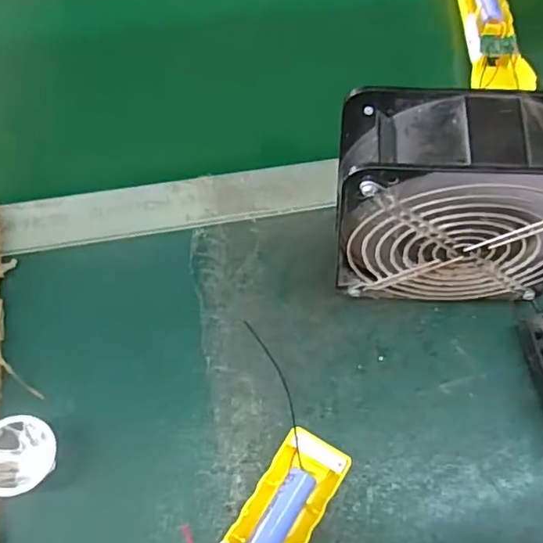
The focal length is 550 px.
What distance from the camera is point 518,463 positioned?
334 millimetres

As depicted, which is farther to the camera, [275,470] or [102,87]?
[102,87]

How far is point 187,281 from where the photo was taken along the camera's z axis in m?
0.402

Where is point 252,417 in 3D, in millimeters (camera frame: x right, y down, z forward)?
(-12, 96, 358)

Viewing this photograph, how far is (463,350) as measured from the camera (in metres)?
0.370

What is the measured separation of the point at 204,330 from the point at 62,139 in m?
0.853

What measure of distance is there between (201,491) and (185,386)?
68 mm

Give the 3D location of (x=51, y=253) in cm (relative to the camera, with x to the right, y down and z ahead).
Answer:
(-15.4, -1.1, 41.6)

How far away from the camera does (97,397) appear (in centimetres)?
36.9

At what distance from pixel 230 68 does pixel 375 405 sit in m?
0.889

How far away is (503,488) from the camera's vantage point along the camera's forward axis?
32.8cm

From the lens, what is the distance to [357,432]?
0.350m

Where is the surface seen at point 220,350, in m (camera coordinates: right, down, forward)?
(-0.034, 0.055, 0.379)

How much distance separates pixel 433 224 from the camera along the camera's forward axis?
293 millimetres

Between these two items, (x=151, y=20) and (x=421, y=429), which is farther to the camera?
(x=151, y=20)

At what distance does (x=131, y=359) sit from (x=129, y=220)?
0.358 feet

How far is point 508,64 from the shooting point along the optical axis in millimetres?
466

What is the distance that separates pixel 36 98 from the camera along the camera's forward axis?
1.067m

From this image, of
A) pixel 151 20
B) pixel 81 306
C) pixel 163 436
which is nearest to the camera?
pixel 163 436

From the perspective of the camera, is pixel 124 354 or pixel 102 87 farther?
pixel 102 87

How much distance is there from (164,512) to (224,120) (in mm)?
928

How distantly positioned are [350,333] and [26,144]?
0.910 metres

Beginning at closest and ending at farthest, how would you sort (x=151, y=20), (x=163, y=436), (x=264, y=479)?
(x=264, y=479)
(x=163, y=436)
(x=151, y=20)
